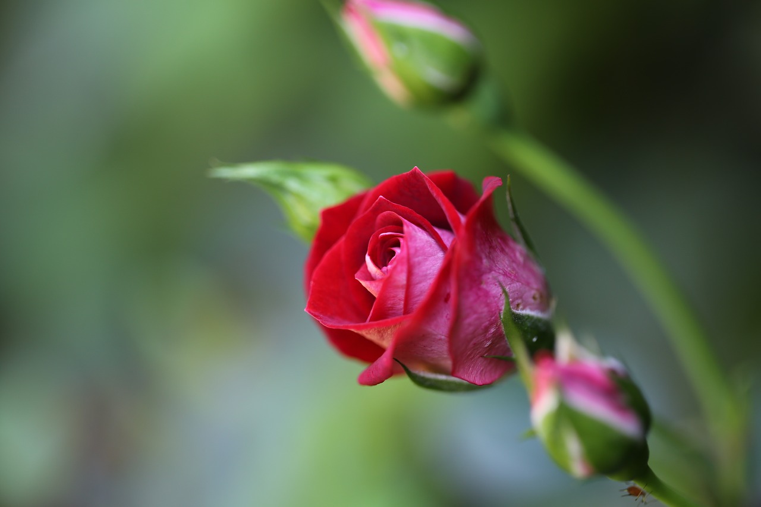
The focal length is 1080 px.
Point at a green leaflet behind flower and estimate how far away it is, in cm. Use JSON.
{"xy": [299, 188], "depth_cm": 14.9}
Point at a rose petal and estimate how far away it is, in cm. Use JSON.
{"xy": [485, 292], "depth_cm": 11.9}
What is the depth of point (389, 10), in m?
0.17
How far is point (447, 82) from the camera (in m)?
0.17
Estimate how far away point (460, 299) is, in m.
0.12
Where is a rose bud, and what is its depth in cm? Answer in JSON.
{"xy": [421, 279], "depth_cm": 11.8}
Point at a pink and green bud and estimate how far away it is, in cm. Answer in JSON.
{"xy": [589, 412], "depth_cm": 11.4}
